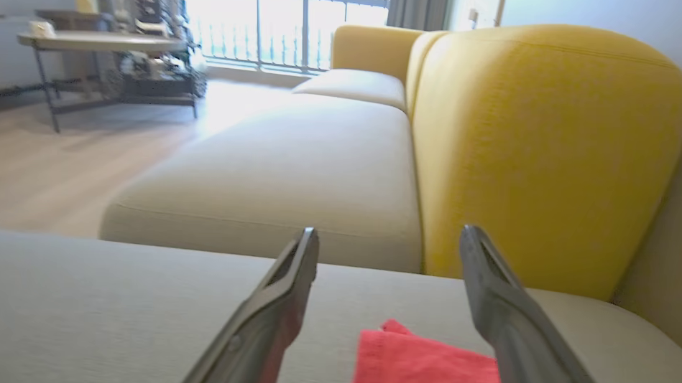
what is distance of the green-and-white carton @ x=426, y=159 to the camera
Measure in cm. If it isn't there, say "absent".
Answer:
absent
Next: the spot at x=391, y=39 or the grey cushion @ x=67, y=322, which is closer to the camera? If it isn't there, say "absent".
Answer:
the grey cushion @ x=67, y=322
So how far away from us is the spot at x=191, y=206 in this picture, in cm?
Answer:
63.7 cm
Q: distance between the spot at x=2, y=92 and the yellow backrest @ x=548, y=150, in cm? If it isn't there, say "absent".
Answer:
329.8 cm
